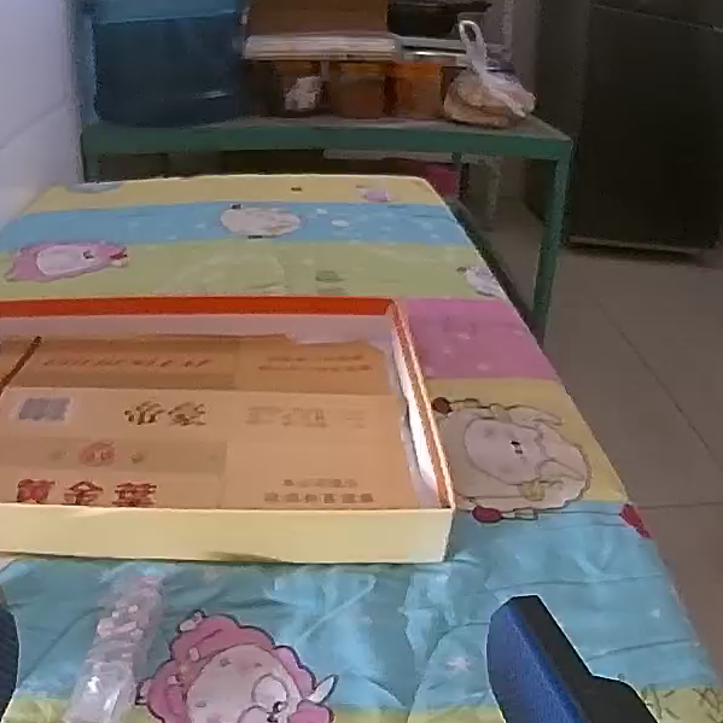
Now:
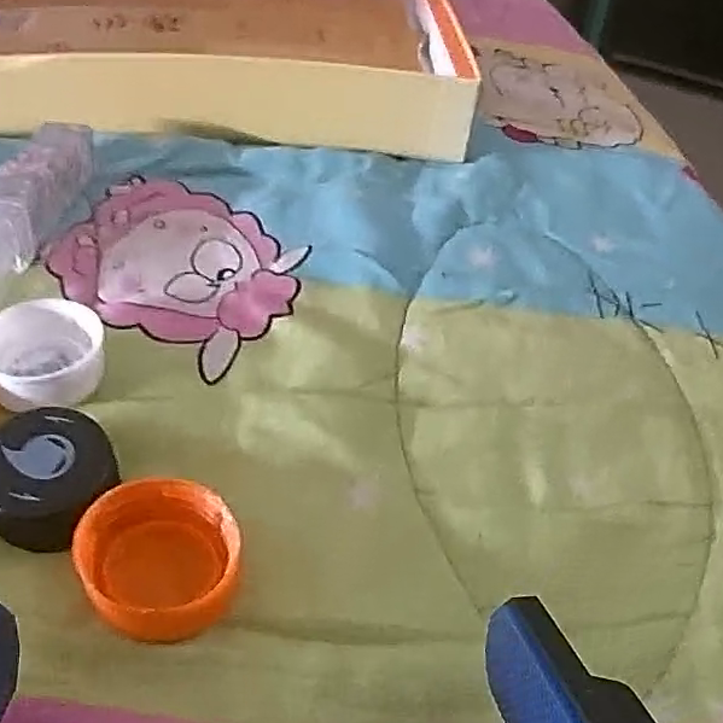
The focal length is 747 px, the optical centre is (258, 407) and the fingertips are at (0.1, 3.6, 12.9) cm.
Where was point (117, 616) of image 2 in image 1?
out of view
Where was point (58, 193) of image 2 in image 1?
[145, 643]
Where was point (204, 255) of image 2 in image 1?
[261, 691]
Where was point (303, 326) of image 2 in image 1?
out of view
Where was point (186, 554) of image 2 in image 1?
out of view
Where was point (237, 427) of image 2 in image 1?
out of view
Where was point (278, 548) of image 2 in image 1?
out of view
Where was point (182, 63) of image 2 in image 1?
[221, 513]
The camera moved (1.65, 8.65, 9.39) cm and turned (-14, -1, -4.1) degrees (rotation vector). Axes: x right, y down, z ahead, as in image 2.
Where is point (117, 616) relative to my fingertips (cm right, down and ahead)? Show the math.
In image 1: out of view, so can't triangulate
Estimated depth ≈ 12.7 cm
Right of the camera ≈ -2.5 cm
Down from the camera ≈ 3.7 cm
Offset = (right, down, depth) - fingertips = (-2.5, 3.7, 12.7) - (0.1, 3.6, 12.9) = (-2.6, 0.1, -0.2) cm
If I closed now, would that point be between the fingertips? maybe
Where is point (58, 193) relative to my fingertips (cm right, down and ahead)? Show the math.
In image 1: (145, 643)
Lens distortion: too large to triangulate
Estimated depth ≈ 22.1 cm
Right of the camera ≈ -6.3 cm
Down from the camera ≈ -6.7 cm
Offset = (right, down, depth) - fingertips = (-6.3, -6.7, 22.1) - (0.1, 3.6, 12.9) = (-6.4, -10.3, 9.2) cm
If I closed now, would that point be between the fingertips? no
